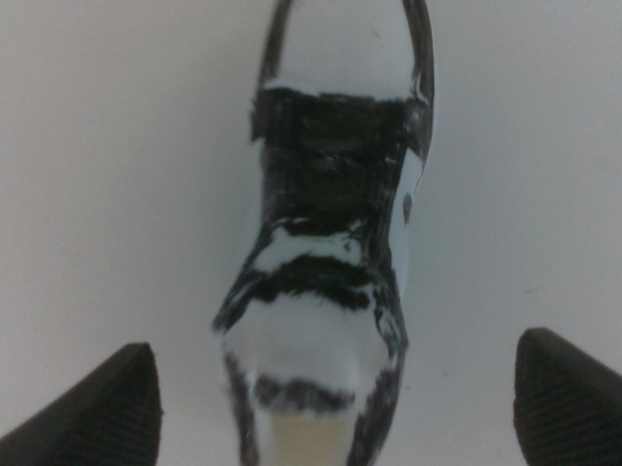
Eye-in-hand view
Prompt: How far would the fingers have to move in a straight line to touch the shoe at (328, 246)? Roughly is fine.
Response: about 4 centimetres

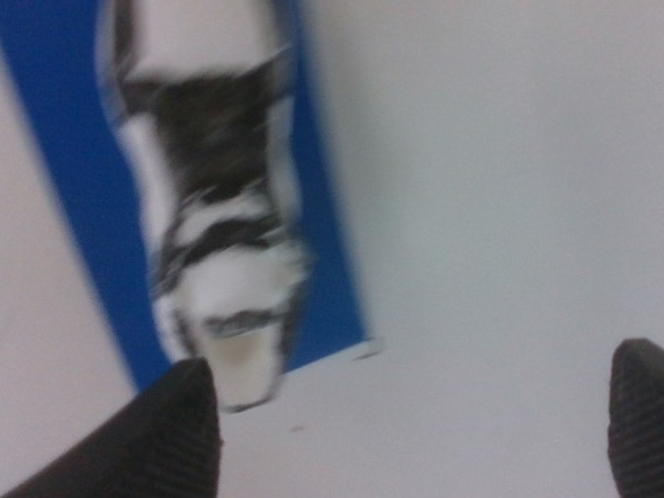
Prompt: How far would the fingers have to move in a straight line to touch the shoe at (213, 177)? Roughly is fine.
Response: about 13 centimetres

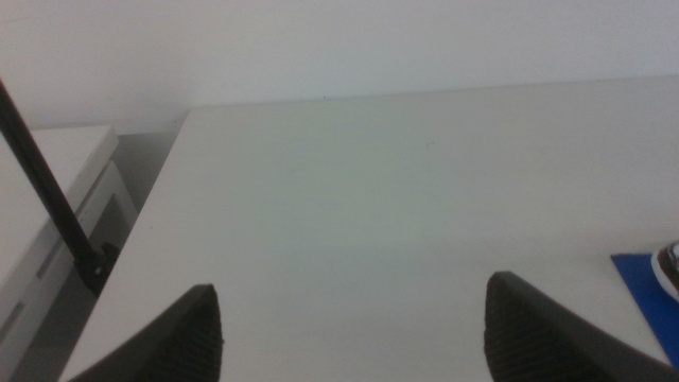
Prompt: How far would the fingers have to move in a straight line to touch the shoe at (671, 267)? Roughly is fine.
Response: about 30 centimetres

